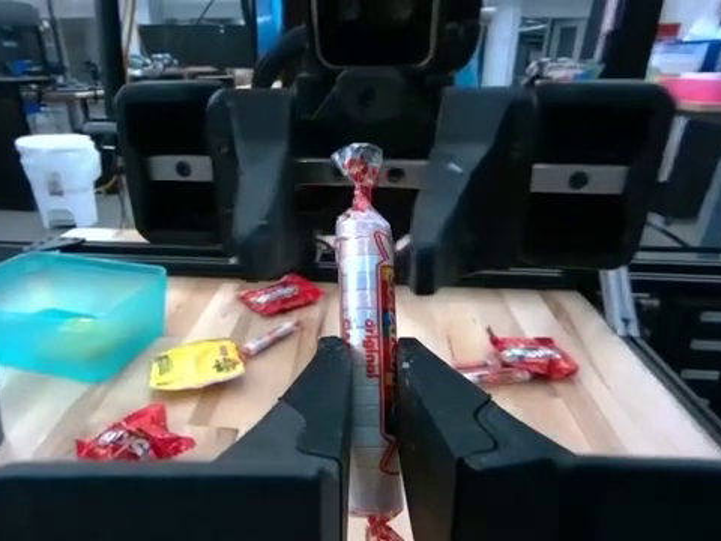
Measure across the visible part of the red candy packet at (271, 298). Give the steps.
Actual size ≈ 8.7 cm
Endpoints: (248, 306), (314, 284)
Size in pixels = √((314 − 248)² + (306 − 284)²) = 70 px
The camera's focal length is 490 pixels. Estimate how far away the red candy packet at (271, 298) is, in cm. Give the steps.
Distance = focal length × actual size / size in pixels = 490 × 8.7 / 70 = 60.9 cm
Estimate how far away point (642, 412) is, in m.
0.392
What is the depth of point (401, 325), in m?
0.526
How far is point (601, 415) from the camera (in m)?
0.389
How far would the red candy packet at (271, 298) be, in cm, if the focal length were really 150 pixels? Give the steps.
Distance = focal length × actual size / size in pixels = 150 × 8.7 / 70 = 18.6 cm
